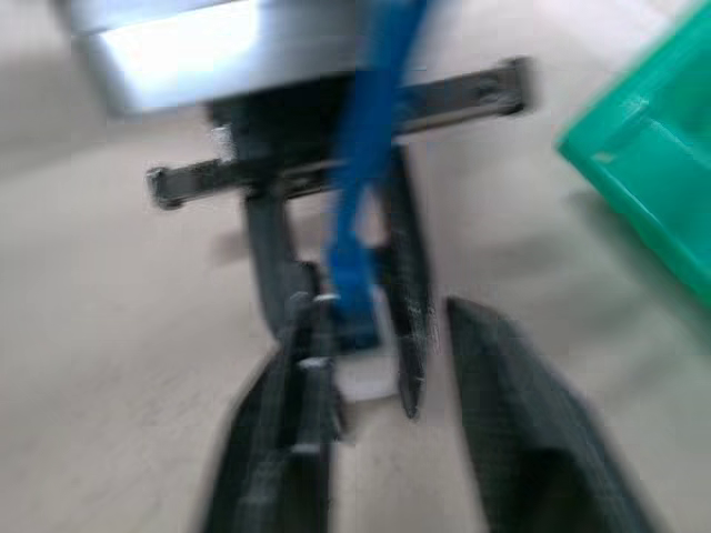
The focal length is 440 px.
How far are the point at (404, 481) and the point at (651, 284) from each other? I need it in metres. 0.104m
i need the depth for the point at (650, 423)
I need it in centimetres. 12.3cm
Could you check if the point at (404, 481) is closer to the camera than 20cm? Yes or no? yes
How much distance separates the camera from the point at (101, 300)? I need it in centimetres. 14.4cm
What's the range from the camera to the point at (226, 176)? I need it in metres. 0.127m
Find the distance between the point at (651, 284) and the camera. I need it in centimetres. 14.4cm
